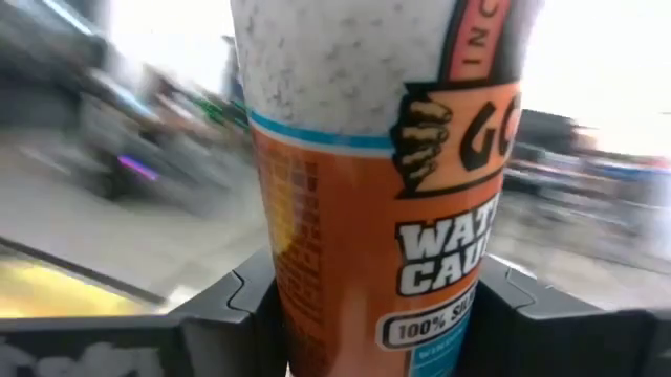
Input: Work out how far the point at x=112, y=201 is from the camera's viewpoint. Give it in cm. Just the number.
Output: 322.6
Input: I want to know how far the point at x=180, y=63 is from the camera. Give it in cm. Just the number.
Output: 394.9
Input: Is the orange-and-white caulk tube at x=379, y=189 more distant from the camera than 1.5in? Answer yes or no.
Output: yes
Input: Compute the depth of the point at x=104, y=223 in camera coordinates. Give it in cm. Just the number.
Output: 274.6
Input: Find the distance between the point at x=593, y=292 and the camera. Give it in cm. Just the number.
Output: 293.2
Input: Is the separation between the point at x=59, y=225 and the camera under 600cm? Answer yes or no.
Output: yes
